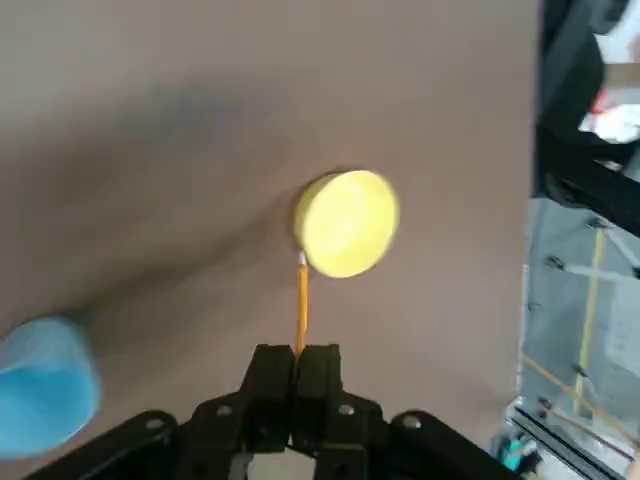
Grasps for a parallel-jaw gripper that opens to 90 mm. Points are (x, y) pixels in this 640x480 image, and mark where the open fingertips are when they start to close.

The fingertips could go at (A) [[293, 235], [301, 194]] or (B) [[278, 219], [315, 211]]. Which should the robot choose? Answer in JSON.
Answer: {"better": "B", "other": "too_narrow"}

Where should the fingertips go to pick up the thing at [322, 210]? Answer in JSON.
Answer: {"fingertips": [[330, 156], [333, 225]]}

